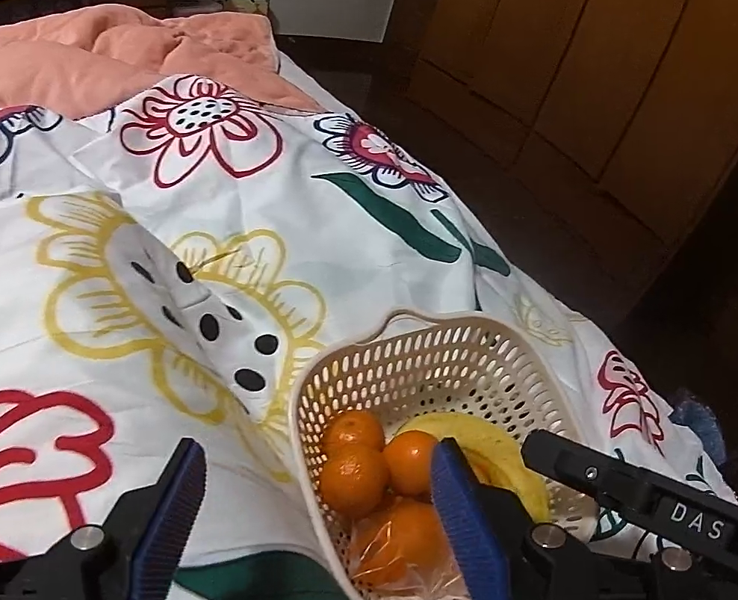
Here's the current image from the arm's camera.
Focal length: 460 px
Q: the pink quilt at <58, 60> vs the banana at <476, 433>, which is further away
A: pink quilt
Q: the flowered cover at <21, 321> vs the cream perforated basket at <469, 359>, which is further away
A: cream perforated basket
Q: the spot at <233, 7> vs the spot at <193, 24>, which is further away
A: spot at <233, 7>
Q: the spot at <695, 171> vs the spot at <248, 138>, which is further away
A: spot at <695, 171>
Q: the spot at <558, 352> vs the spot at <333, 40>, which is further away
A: spot at <333, 40>
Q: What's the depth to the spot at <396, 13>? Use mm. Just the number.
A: 2936
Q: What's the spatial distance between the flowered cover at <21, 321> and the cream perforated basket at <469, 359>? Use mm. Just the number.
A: 270
